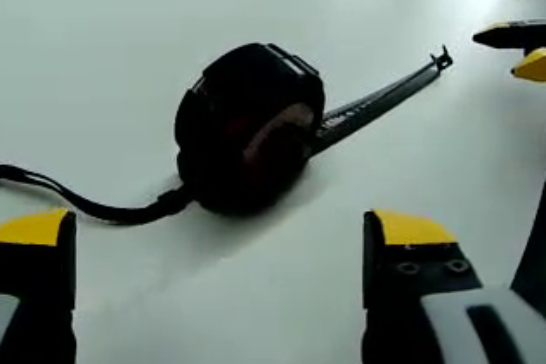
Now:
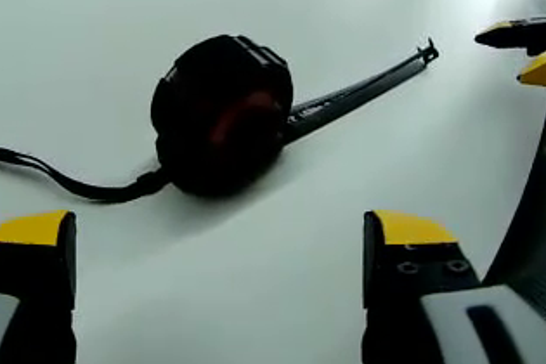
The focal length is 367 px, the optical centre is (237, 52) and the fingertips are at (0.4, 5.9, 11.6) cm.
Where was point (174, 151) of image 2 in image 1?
[197, 168]
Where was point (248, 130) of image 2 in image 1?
[277, 144]
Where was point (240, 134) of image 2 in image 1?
[270, 148]
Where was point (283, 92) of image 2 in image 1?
[316, 103]
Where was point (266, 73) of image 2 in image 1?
[301, 84]
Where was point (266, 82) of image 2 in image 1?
[301, 93]
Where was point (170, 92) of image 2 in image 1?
[198, 104]
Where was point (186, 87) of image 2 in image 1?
[215, 99]
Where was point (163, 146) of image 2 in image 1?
[185, 162]
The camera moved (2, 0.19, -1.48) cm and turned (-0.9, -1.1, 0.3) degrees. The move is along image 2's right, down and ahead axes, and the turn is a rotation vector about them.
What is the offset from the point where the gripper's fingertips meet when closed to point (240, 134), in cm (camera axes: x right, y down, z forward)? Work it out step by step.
In image 1: (270, 148)
Lens distortion: small
Without the rotation = (270, 148) rotated by (0.9, 1.1, -0.3) degrees = (277, 142)
Shift in x = 277 - 240 = 37 px
Pixels from centre = 277 - 237 = 40 px
Depth = (focal length * move right - pixels from centre * move ahead) / shift = (367 * 2 - 40 * (-1.48)) / 37 = (734 - (-59.2)) / 37 = 793.2 / 37 = 21.4 cm
Right of the camera = (x - centre x) * depth / focal length = (240 - 237) * 21.4 / 367 = 0.2 cm
Down from the camera = (y - centre y) * depth / focal length = (134 - 52) * 21.4 / 367 = 4.8 cm
From the fingertips = (right, down, depth) - fingertips = (0.2, 4.8, 21.4) - (0.4, 5.9, 11.6) = (-0.2, -1.1, 9.8) cm
Between the fingers? no
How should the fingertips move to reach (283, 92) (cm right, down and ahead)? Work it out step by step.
In image 1: (316, 103)
Lens distortion: small
Without the rotation = (316, 103) rotated by (0.9, 1.1, -0.3) degrees = (323, 97)
Shift in x = 323 - 283 = 40 px
Pixels from centre = 323 - 237 = 86 px
Depth = (focal length * move right - pixels from centre * move ahead) / shift = (367 * 2 - 86 * (-1.48)) / 40 = (734 - (-127.28)) / 40 = 861.28 / 40 = 21.5 cm
Right of the camera = (x - centre x) * depth / focal length = (283 - 237) * 21.5 / 367 = 2.7 cm
Down from the camera = (y - centre y) * depth / focal length = (92 - 52) * 21.5 / 367 = 2.3 cm
From the fingertips = (right, down, depth) - fingertips = (2.7, 2.3, 21.5) - (0.4, 5.9, 11.6) = (2.3, -3.6, 9.9) cm
Between the fingers? no
